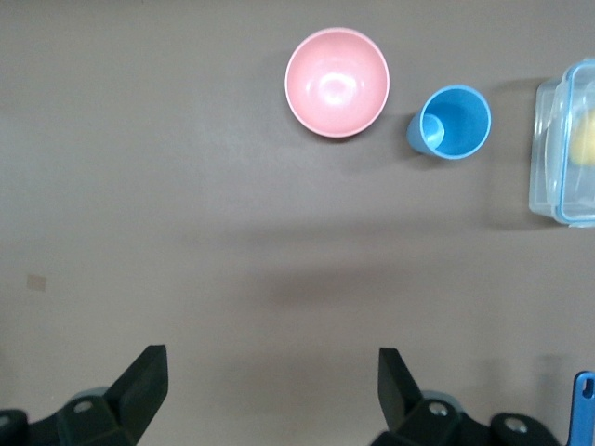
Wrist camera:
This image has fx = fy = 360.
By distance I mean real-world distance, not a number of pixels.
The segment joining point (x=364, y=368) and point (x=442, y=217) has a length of 26.6 cm.
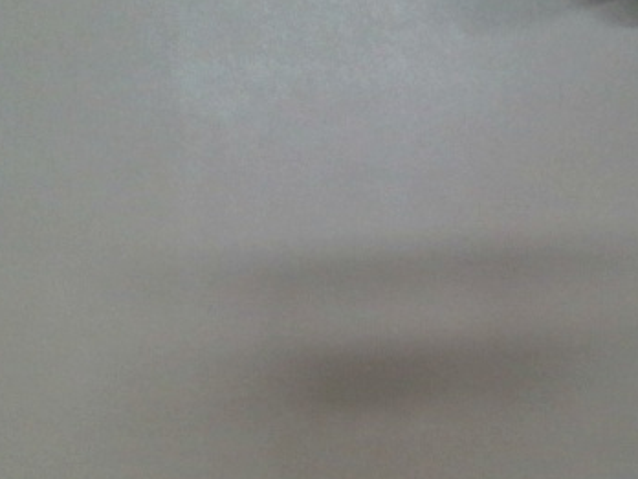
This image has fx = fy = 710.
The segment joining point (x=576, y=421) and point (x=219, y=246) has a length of 30.3 cm.
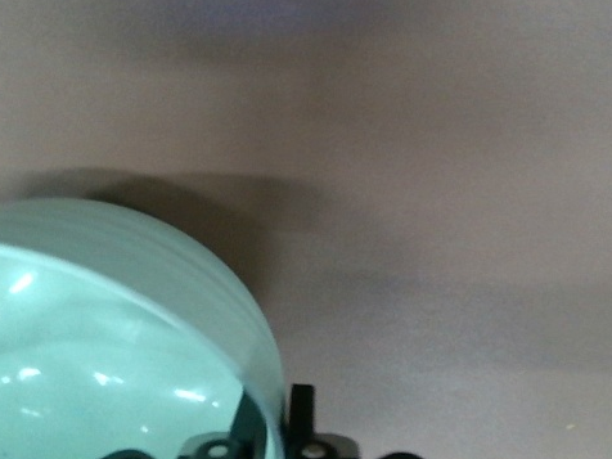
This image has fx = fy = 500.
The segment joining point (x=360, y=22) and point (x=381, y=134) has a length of 3.1 cm.
